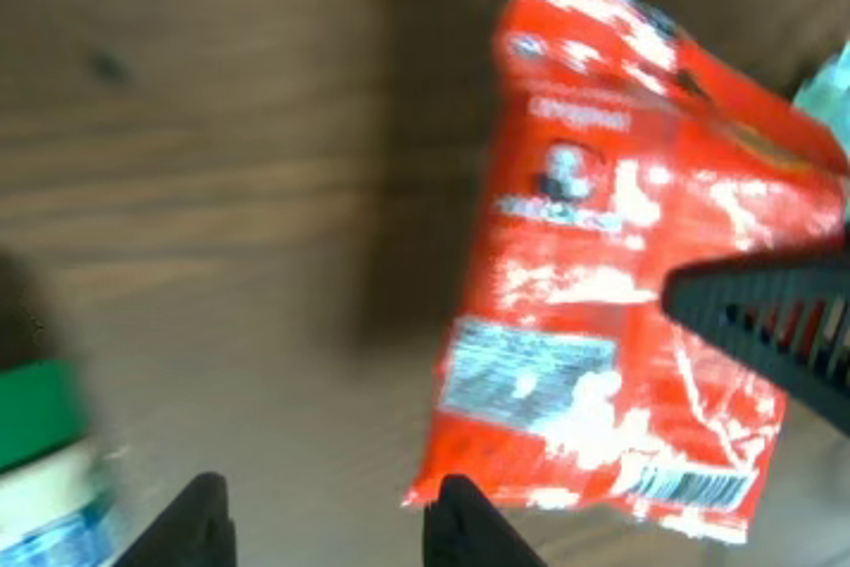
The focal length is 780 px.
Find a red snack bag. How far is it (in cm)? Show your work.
Pixel: (663, 170)
Opposite edges: (597, 501), (686, 35)
Span in pixels = √((686 - 597)² + (501 - 35)²) = 474 px
Physical span ≈ 14.2 cm
Depth = focal length × physical span / span in pixels = 780 × 14.2 / 474 = 23.4 cm
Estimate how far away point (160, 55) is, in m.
0.290
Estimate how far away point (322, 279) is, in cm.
30.3
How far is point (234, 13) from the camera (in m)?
0.303
